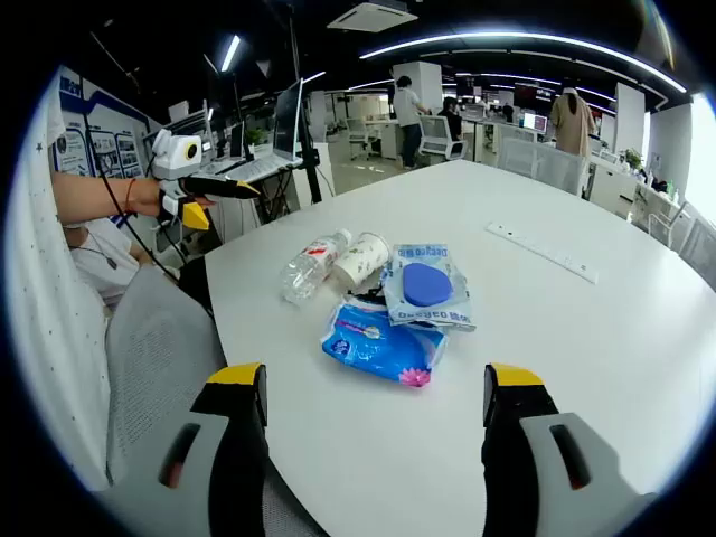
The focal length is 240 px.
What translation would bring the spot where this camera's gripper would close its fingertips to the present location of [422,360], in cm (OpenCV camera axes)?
(4.8, 5.8, 11.9)

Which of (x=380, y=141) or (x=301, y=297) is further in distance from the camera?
(x=380, y=141)

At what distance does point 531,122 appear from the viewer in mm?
2234

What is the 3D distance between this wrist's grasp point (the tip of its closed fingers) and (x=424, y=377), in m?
0.135

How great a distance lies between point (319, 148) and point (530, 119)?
281.4 cm

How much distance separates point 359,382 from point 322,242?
0.803ft

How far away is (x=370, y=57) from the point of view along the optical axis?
13.397 ft

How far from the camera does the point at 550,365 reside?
0.725 ft

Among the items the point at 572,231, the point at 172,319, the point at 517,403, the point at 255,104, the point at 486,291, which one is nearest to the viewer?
the point at 517,403

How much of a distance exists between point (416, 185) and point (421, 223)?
280 millimetres

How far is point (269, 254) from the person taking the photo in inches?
19.65

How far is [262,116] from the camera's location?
4317 millimetres

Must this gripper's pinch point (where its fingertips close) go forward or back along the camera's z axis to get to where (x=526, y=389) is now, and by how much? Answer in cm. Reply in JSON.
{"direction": "back", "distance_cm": 6.0}

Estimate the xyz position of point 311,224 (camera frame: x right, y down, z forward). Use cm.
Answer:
(-15.2, -9.4, 59.8)

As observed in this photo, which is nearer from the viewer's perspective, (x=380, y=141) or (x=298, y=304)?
(x=298, y=304)

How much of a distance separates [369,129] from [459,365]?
4869 mm

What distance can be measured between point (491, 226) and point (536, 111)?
3099mm

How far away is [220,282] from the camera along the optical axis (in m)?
0.430

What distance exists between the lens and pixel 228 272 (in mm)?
458

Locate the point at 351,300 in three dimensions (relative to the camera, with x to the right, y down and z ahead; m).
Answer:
(-0.025, 0.055, 0.323)

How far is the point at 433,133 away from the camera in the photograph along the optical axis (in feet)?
8.584

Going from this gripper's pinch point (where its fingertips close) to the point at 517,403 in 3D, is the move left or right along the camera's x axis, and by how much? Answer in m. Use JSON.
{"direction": "right", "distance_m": 0.042}

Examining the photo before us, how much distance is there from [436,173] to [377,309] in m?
0.733

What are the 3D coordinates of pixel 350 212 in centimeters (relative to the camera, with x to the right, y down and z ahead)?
(-5.3, -13.2, 63.5)

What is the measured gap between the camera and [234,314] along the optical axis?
35.4 centimetres

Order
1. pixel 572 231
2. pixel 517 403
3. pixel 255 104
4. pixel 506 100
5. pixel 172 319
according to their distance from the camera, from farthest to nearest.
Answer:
pixel 255 104
pixel 506 100
pixel 572 231
pixel 172 319
pixel 517 403

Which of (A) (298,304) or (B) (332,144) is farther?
(B) (332,144)
